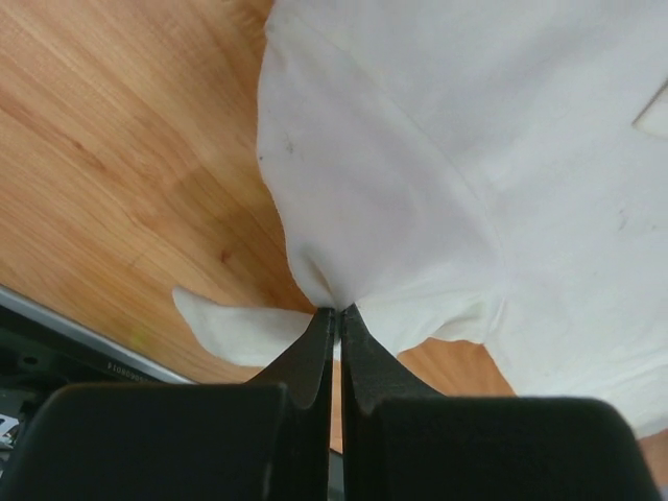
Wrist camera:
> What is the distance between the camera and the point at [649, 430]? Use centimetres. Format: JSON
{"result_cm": 49.2}
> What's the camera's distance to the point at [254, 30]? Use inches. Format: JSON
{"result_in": 5.5}
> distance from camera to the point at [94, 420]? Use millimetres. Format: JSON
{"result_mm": 31}
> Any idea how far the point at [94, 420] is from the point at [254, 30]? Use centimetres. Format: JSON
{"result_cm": 14.0}
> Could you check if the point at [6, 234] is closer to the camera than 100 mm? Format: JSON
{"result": false}
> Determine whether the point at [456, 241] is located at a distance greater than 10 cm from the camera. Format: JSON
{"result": true}
